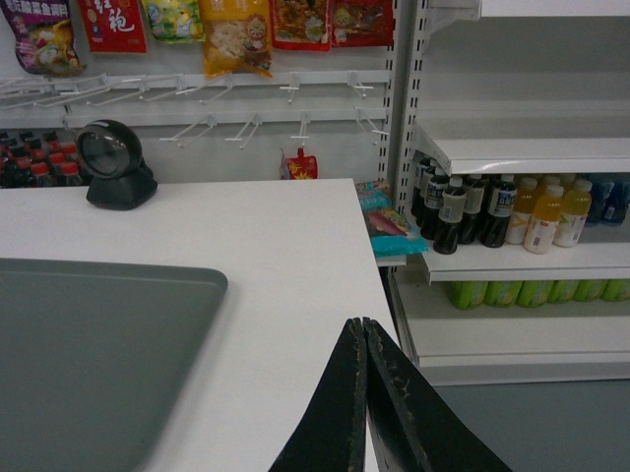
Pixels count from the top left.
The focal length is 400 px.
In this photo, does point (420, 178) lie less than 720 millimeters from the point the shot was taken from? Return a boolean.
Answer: False
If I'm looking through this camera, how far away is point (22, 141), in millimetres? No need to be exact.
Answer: By my estimate, point (22, 141) is 1018 millimeters from the camera.
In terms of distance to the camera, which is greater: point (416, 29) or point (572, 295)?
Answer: Measured from the camera, the farther of point (416, 29) and point (572, 295) is point (572, 295).
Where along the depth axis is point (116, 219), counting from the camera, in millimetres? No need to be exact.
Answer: The distance between the lens and point (116, 219) is 603 millimeters.
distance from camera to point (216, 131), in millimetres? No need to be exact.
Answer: The estimated depth of point (216, 131) from the camera is 1105 millimeters.
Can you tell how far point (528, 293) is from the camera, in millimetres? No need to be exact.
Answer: The z-distance from the camera to point (528, 293) is 1185 millimeters.
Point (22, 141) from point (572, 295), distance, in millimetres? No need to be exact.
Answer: The segment joining point (22, 141) and point (572, 295) has a length of 1621 millimeters.
